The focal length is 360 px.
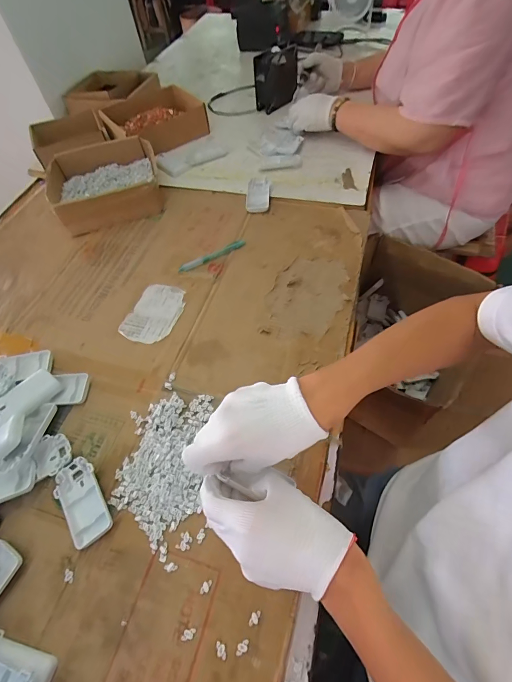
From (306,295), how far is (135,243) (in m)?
0.335

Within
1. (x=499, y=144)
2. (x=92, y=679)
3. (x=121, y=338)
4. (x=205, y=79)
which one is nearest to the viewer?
(x=92, y=679)

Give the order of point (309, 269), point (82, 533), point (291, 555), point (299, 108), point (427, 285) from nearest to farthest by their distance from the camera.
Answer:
point (291, 555)
point (82, 533)
point (309, 269)
point (299, 108)
point (427, 285)

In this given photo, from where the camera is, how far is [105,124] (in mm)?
846

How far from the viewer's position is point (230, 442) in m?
0.303

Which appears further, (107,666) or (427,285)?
(427,285)

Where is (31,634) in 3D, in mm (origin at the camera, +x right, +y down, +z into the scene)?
(-224, 292, 355)

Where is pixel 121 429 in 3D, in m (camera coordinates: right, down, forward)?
(-0.175, 0.116, 0.466)

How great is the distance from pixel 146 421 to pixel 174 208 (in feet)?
1.463

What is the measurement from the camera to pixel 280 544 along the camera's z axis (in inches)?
11.34

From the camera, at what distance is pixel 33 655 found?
1.103ft

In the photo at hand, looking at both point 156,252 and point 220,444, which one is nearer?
point 220,444

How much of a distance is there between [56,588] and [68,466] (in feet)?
0.410

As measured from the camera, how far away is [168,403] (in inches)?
18.79

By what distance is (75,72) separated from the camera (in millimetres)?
1295

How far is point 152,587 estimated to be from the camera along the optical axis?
0.369 meters

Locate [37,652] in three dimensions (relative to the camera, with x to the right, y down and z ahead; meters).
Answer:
(-0.209, 0.299, 0.341)

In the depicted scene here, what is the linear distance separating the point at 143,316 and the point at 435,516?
480 millimetres

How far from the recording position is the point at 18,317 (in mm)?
601

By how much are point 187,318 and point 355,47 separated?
3.356ft

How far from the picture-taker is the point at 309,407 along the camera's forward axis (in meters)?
0.307

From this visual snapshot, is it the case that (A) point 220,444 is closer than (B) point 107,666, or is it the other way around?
(A) point 220,444

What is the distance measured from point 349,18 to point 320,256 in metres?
0.982
